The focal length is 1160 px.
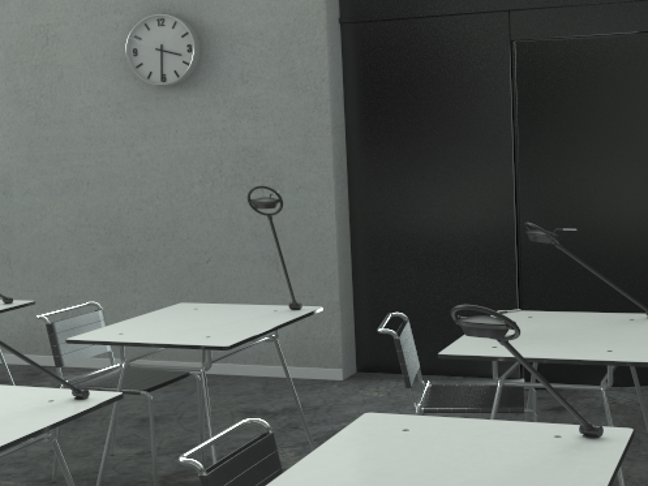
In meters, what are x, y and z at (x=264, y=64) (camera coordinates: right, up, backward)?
(-0.33, 0.99, -6.38)

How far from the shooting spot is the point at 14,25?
695 cm

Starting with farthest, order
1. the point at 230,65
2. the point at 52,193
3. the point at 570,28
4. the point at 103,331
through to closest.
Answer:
the point at 52,193 → the point at 230,65 → the point at 570,28 → the point at 103,331

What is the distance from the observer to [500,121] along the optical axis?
616 centimetres

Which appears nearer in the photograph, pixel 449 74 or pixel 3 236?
pixel 449 74

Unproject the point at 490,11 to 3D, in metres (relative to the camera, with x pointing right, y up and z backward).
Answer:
(0.88, 1.22, -6.09)

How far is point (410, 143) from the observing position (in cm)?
635

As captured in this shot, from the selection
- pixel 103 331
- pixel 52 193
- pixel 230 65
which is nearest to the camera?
pixel 103 331

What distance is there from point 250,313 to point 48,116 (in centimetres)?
271

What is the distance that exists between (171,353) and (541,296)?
223 cm

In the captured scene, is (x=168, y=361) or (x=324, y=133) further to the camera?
(x=168, y=361)

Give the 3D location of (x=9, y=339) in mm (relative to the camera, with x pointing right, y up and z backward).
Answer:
(-1975, -606, -7255)

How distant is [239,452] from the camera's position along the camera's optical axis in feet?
9.10

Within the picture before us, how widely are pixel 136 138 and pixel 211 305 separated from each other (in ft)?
6.44

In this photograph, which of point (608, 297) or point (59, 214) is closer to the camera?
point (608, 297)

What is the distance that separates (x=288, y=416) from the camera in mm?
5711

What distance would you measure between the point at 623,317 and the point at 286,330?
100 inches

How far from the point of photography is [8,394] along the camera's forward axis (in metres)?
3.49

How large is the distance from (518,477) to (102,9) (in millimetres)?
4920

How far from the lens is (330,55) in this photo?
628cm

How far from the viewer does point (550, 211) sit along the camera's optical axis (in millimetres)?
5928

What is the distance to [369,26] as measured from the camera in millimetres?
6368

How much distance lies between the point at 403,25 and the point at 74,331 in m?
2.60
